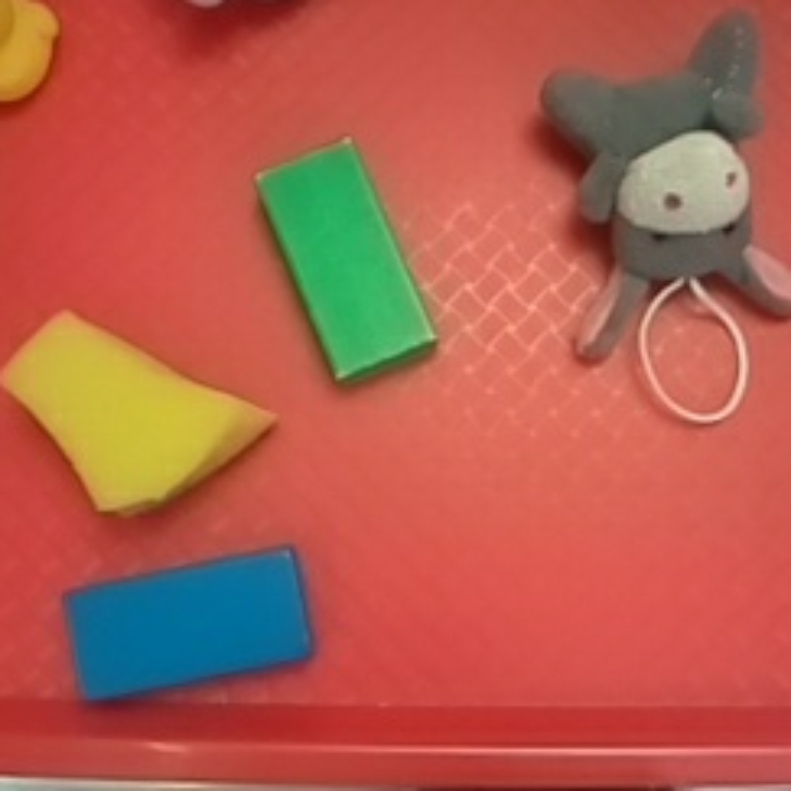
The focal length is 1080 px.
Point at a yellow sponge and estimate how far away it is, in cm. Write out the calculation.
Location: (128, 418)
Edge pixels: (67, 309), (198, 480)
Apparent size = √((198 − 67)² + (480 − 309)²) = 215 px
Real size ≈ 5.4 cm
Distance = focal length × real size ÷ apparent size = 1080 × 5.4 ÷ 215 = 27.1 cm
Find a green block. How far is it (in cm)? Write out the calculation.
Location: (346, 258)
Edge pixels: (300, 156), (389, 366)
Apparent size = √((389 − 300)² + (366 − 156)²) = 228 px
Real size ≈ 6.0 cm
Distance = focal length × real size ÷ apparent size = 1080 × 6.0 ÷ 228 = 28.4 cm
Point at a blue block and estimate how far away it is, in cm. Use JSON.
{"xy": [190, 620], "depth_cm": 27.1}
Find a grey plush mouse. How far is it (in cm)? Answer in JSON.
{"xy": [668, 187], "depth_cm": 26.2}
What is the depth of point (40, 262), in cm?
29.6
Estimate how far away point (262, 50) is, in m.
0.302
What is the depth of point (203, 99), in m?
0.300
